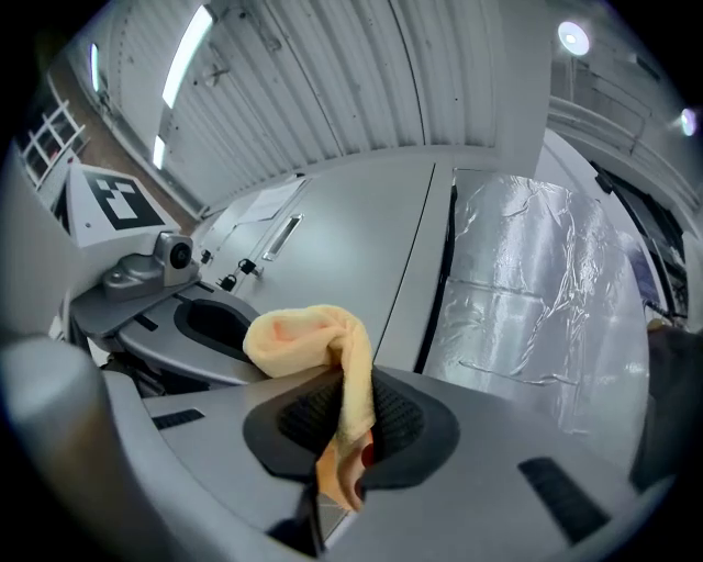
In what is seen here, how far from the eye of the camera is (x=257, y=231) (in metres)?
0.338

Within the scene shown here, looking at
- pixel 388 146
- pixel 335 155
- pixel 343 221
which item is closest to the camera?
pixel 343 221

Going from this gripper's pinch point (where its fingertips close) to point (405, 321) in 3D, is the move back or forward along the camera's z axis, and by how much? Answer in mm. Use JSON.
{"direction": "forward", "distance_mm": 30}

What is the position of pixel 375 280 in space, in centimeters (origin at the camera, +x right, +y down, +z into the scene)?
(2.0, -0.2, 16.7)

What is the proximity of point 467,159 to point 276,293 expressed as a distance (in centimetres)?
127.7

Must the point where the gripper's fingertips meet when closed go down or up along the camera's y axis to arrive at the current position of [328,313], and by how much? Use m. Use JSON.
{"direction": "up", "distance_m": 0.032}

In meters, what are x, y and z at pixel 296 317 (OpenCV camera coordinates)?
(-0.038, 0.023, 0.103)

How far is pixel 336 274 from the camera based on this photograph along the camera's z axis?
18.9cm

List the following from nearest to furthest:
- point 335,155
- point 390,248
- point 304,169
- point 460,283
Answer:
point 390,248, point 460,283, point 335,155, point 304,169

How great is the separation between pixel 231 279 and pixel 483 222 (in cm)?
42.4

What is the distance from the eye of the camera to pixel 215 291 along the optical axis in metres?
0.120

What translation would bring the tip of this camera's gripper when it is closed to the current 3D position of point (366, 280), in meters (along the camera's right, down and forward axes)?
(0.019, -0.055, 0.065)

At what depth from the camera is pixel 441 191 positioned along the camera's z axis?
0.199 metres

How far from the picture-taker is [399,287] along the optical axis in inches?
6.10

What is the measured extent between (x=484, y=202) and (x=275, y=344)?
0.395 m

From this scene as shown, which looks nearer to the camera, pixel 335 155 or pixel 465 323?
pixel 465 323

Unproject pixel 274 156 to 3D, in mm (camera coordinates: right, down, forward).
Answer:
(-929, -1444, 1533)

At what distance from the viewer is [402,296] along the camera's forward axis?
0.148 m

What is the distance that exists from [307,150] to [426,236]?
1827 mm

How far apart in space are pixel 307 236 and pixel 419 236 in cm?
16.5

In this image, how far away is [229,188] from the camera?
2372mm

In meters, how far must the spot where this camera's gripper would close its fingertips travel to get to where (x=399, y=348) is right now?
0.048

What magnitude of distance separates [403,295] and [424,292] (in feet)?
0.062

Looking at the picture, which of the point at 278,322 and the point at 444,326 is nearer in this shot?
the point at 278,322

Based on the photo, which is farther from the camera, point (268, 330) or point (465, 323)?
point (465, 323)

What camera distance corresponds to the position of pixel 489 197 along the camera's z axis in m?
0.260

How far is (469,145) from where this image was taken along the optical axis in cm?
82.3
